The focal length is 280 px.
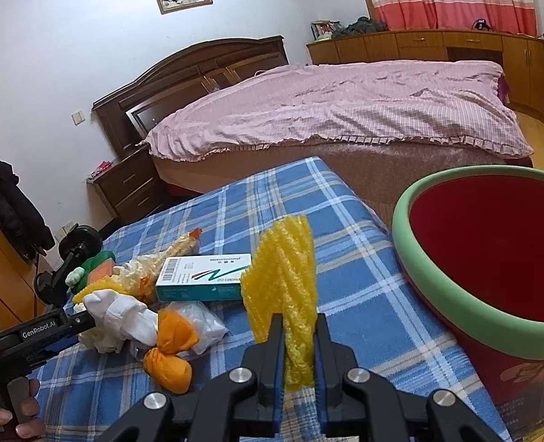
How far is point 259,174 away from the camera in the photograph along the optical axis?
0.480 metres

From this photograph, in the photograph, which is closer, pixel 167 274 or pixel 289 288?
pixel 289 288

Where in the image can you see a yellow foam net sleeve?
(284,276)

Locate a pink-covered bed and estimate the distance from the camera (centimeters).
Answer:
(341, 112), 83.9 centimeters

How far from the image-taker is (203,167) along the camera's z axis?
136.3 cm

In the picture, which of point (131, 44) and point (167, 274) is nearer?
point (167, 274)

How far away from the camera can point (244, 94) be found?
1882mm

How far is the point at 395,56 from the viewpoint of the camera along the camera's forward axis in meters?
2.422

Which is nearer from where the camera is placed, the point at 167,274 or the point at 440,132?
the point at 167,274

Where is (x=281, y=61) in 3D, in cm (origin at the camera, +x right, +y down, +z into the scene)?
(7.0, -175.3, 271.3)

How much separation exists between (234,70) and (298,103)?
1475mm

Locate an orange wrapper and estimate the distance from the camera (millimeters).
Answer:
[171,348], 190 millimeters

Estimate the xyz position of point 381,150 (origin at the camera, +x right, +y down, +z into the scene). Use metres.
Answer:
(0.292, -0.197, 0.703)

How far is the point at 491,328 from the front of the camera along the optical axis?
0.127m

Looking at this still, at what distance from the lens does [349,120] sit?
0.797m

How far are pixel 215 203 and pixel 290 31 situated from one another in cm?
330.8

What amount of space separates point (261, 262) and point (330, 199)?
8.92 inches

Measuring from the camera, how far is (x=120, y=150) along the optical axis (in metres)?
1.874

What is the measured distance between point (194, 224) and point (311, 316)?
1.101 feet

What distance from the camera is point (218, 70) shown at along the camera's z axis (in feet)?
7.425
